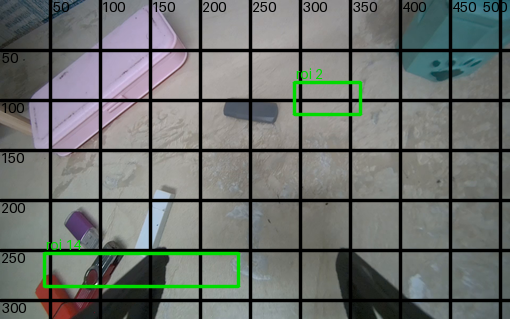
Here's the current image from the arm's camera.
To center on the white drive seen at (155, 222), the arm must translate left.
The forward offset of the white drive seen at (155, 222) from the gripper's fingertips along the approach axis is 6.2 centimeters.
